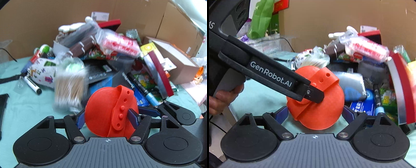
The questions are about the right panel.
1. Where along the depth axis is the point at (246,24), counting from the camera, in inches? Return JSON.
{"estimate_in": 23.6}
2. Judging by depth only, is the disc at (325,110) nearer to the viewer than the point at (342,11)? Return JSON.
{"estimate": true}
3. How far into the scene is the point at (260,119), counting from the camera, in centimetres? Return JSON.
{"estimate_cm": 7.8}
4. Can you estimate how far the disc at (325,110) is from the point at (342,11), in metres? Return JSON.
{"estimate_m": 0.470}
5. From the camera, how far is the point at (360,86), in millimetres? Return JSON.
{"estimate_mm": 189}
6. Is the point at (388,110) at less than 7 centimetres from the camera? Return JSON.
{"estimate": false}
